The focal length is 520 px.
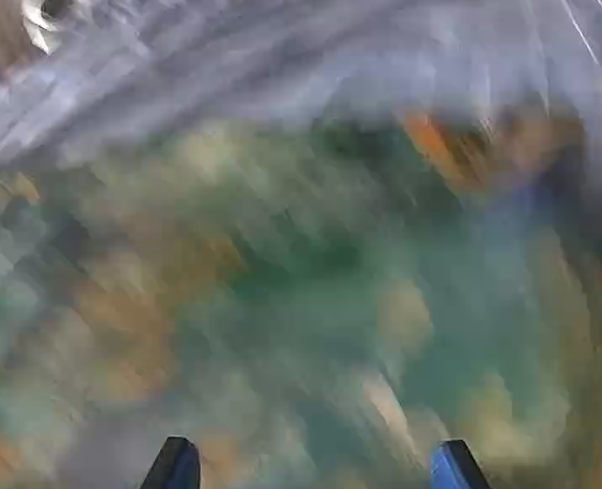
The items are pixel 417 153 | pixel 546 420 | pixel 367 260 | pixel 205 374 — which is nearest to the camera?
pixel 546 420

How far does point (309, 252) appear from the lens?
8.05 inches

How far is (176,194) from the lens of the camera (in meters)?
0.26

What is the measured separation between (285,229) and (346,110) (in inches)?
8.58

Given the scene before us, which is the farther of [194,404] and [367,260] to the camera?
[367,260]

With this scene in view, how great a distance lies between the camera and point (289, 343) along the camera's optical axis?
168 millimetres

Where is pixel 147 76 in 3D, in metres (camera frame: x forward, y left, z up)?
(0.667, 0.210, 0.236)

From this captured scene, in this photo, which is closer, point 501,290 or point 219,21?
point 501,290

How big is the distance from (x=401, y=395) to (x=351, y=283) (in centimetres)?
5.6

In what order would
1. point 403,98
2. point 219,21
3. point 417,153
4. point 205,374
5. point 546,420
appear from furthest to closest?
point 219,21, point 403,98, point 417,153, point 205,374, point 546,420

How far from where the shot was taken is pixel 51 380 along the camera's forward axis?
0.18m

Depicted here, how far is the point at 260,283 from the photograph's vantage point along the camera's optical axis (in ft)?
0.64

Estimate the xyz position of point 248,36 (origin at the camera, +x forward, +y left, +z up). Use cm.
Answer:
(68.3, 7.3, 29.4)

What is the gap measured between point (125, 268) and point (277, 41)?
480 mm

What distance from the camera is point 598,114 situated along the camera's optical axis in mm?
305

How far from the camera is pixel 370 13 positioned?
62.7 centimetres

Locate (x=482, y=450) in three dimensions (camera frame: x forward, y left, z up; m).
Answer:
(0.119, -0.047, -0.052)

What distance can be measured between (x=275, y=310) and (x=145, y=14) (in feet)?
3.97

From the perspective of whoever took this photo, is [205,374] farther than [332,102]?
No

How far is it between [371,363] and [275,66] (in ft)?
1.50

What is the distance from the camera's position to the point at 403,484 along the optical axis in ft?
0.39

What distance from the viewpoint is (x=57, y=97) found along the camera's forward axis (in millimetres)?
763

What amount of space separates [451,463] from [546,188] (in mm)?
121
